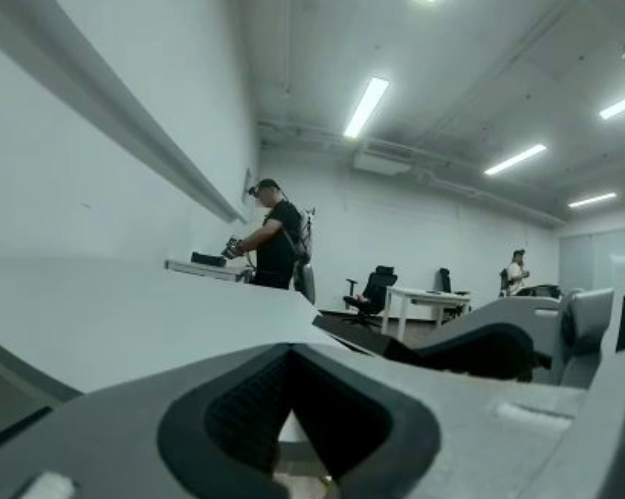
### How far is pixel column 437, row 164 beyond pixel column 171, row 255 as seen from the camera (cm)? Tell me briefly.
The gap is 243 centimetres.

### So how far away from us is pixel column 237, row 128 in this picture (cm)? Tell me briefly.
Roughly 231 centimetres.

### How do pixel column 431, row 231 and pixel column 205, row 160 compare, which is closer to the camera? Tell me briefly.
I'd say pixel column 205, row 160.

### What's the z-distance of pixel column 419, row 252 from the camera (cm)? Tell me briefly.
Close to 433 centimetres.

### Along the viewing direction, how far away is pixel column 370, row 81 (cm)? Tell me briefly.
I'd say 198 centimetres.

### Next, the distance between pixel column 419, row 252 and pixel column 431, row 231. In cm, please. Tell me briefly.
Straight line: 52 centimetres.

